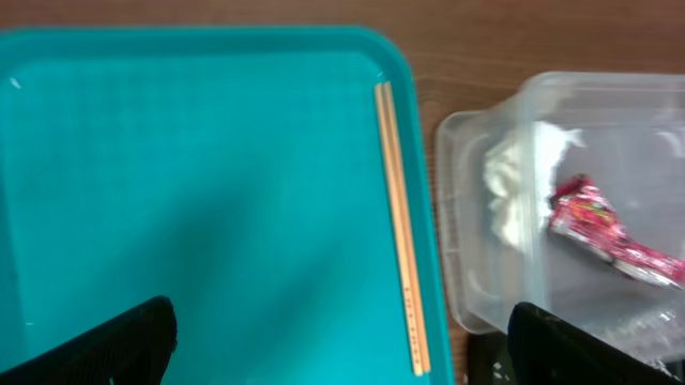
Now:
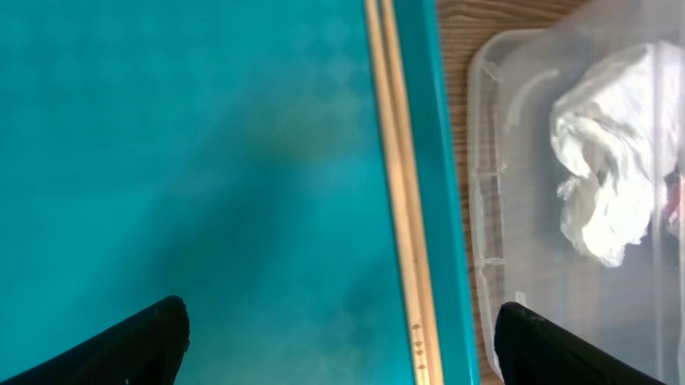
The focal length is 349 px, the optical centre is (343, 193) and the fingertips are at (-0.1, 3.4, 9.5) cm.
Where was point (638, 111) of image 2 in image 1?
[531, 161]
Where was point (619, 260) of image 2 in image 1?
[526, 247]
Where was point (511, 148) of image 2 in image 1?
[461, 180]
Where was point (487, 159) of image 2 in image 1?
[448, 187]
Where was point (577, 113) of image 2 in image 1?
[498, 160]
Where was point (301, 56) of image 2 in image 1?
[327, 123]
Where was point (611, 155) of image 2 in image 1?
[518, 185]
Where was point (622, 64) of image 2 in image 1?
[522, 133]
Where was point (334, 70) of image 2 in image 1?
[355, 133]
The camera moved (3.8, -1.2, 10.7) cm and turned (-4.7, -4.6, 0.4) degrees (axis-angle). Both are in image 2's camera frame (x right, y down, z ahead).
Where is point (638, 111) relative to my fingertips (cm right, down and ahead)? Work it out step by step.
Same point in image 1: (531, 161)
Lens distortion: small
Corrected for the turn = (531, 161) rotated by (4.7, 4.6, -0.4) degrees = (571, 128)
Shift in x = 571 - 638 = -67 px
Pixels from centre = 571 - 343 = 228 px
Depth = (focal length * move right - pixels from centre * move ahead) / shift = (349 * 3.8 - 228 * 10.7) / (-67) = (1326.2 - 2439.6) / (-67) = -1113.4 / (-67) = 16.6 cm
Right of the camera ~ 14.2 cm
Down from the camera ~ -3.9 cm
Offset = (right, down, depth) - fingertips = (14.2, -3.9, 16.6) - (-0.1, 3.4, 9.5) = (14.3, -7.3, 7.1) cm
Would closing now pinch that exact spot? no
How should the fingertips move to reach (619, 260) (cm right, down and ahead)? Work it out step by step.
Same point in image 1: (526, 247)
Lens distortion: small
Corrected for the turn = (526, 247) rotated by (4.7, 4.6, -0.4) degrees = (562, 218)
Shift in x = 562 - 619 = -57 px
Pixels from centre = 562 - 343 = 219 px
Depth = (focal length * move right - pixels from centre * move ahead) / shift = (349 * 3.8 - 219 * 10.7) / (-57) = (1326.2 - 2343.3) / (-57) = -1017.1 / (-57) = 17.8 cm
Right of the camera ~ 14.3 cm
Down from the camera ~ 3.4 cm
Offset = (right, down, depth) - fingertips = (14.3, 3.4, 17.8) - (-0.1, 3.4, 9.5) = (14.4, 0.0, 8.3) cm
Would closing now pinch that exact spot? no
